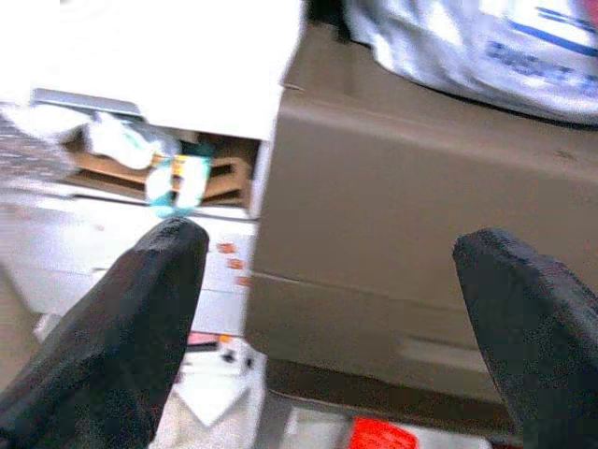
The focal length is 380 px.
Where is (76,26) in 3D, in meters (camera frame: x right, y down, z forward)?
(-0.197, -0.173, 0.337)

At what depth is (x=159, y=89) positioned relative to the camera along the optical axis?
379 mm

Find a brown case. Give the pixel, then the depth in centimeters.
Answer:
(392,215), 23.3 centimeters

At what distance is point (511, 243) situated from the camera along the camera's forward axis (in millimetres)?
85

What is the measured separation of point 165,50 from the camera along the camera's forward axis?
1.152ft

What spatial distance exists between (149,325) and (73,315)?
12 millimetres

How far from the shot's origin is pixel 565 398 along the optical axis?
62mm

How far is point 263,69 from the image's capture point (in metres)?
0.36

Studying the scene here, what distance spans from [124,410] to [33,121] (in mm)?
441

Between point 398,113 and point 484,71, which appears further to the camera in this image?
point 484,71

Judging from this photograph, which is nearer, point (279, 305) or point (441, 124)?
point (441, 124)

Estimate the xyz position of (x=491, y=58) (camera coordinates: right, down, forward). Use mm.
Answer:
(147, -124, 287)

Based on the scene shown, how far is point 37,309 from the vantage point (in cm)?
66.8

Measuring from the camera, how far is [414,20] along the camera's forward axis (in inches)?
12.57

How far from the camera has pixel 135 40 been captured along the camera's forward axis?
13.61 inches

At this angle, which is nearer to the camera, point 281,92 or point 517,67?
point 281,92

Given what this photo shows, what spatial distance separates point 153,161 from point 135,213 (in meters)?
0.09

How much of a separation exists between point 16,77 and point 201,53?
183 millimetres
